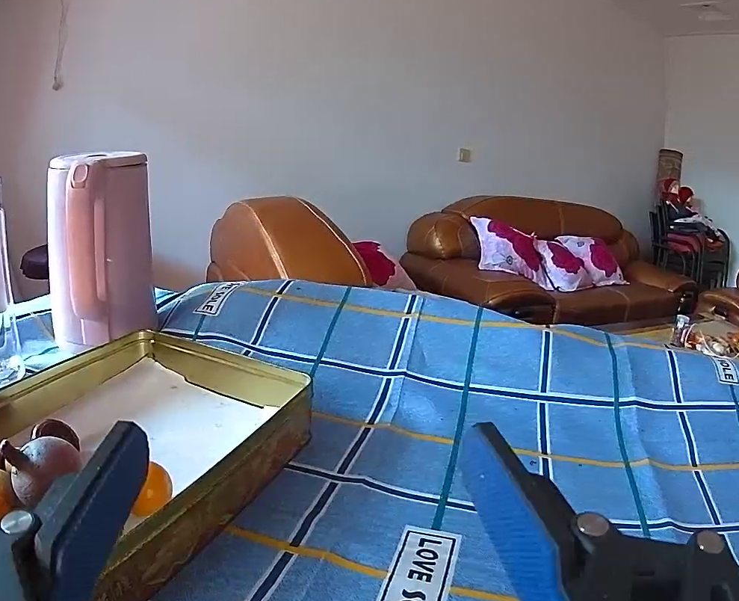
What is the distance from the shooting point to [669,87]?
11.719 feet

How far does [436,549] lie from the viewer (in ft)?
0.828

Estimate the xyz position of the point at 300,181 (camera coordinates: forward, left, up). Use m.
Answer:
(2.583, 0.388, 0.693)

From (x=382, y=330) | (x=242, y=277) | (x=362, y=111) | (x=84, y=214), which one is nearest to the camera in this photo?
(x=84, y=214)

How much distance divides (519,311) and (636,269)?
1583 millimetres

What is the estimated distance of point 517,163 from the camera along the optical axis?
3102mm

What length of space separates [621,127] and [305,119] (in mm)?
2839

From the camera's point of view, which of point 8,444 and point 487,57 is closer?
point 8,444

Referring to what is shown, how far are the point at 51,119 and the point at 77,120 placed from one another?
0.159 meters

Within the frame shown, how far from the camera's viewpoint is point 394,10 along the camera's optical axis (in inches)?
97.80

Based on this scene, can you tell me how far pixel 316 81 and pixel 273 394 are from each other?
2483 mm

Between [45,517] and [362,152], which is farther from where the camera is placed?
[362,152]

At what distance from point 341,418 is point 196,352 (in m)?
0.146

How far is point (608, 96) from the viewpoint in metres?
3.313

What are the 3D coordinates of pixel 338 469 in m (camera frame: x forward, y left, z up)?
(0.326, 0.020, -0.125)

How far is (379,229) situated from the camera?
284.6cm

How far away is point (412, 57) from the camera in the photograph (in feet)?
8.598

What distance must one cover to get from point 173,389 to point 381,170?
8.297ft

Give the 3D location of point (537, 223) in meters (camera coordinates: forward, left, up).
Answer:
(2.945, -1.152, 0.516)

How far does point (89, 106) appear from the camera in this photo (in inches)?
78.08

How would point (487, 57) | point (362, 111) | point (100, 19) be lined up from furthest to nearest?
point (487, 57) → point (362, 111) → point (100, 19)

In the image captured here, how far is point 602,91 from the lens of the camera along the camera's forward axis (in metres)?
3.274

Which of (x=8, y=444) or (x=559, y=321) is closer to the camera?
(x=8, y=444)
